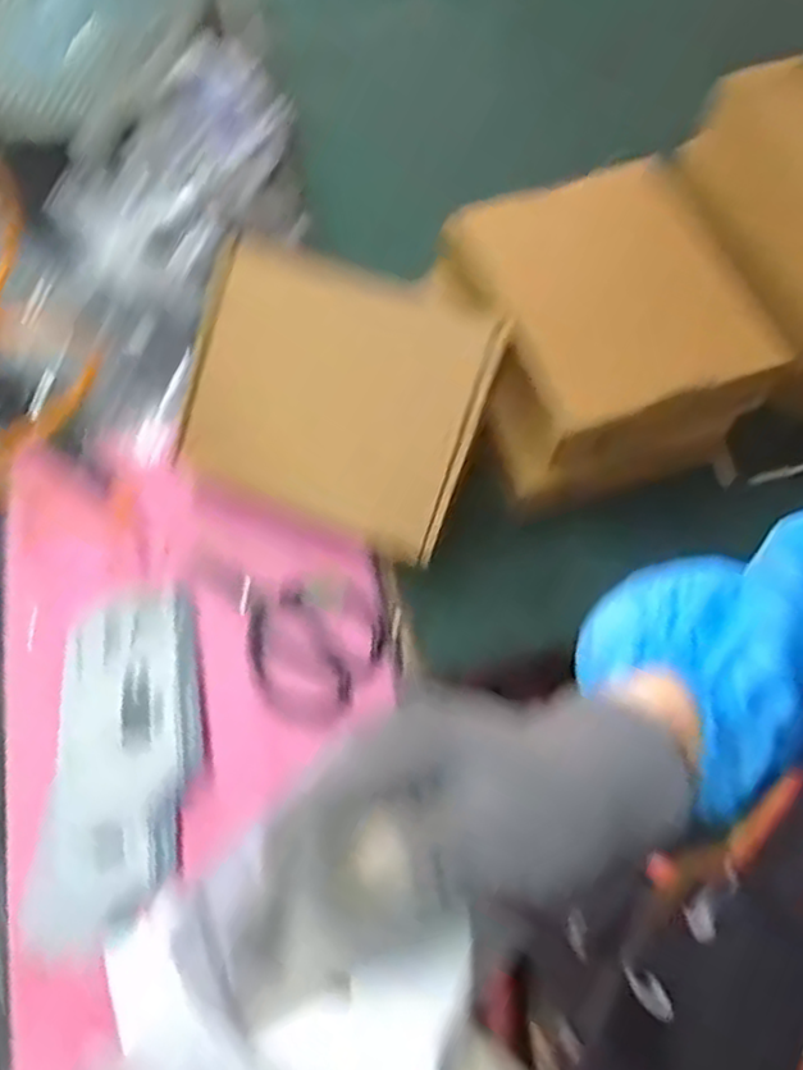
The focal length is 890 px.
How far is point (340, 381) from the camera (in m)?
0.642
